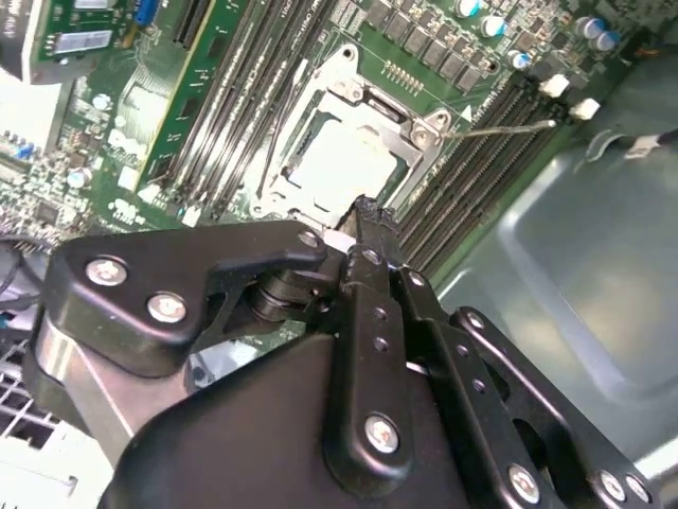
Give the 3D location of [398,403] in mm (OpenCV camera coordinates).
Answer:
(10, 25, 70)

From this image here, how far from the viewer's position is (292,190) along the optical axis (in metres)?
0.22

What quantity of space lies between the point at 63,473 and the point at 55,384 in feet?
0.70

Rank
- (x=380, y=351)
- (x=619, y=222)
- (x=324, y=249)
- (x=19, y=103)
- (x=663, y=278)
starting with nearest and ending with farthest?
(x=380, y=351)
(x=324, y=249)
(x=663, y=278)
(x=619, y=222)
(x=19, y=103)

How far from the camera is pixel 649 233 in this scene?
0.515ft

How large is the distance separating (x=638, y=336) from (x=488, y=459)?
4.30 inches

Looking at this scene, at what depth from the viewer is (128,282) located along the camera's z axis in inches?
2.74

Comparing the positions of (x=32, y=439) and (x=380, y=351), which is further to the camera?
(x=32, y=439)

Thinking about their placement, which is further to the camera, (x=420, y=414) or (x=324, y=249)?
(x=324, y=249)

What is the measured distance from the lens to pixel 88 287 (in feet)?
0.21

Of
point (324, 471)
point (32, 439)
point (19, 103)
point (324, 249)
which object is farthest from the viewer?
point (32, 439)

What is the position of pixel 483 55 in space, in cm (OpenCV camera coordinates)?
(6.9, -9.3, 19.6)

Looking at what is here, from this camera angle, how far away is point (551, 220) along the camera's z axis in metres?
0.21

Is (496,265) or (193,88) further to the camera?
(496,265)

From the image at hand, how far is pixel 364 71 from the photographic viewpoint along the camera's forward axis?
0.20 meters

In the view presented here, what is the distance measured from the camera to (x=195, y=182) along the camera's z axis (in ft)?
0.74

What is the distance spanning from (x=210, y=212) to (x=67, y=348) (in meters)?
0.17

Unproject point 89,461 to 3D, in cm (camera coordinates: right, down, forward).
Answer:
(-13.3, 11.2, 22.3)

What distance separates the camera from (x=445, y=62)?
19.5cm

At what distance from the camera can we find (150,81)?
7.98 inches

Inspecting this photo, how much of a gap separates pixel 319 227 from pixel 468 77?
0.351 ft

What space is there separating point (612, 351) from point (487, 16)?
0.490 ft

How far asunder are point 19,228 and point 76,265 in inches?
9.01
